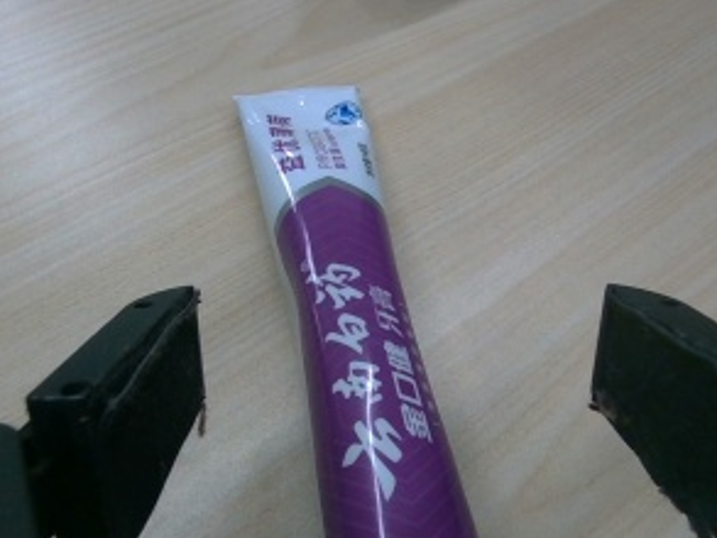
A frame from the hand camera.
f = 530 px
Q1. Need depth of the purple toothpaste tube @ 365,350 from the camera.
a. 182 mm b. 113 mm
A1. b

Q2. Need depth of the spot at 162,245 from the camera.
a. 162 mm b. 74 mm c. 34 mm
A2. a

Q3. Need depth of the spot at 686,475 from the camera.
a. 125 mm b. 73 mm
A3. b

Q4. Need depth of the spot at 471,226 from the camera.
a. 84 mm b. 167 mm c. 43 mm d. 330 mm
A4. b

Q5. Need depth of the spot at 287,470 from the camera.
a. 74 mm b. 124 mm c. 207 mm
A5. b

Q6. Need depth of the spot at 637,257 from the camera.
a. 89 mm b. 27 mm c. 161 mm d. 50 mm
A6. c

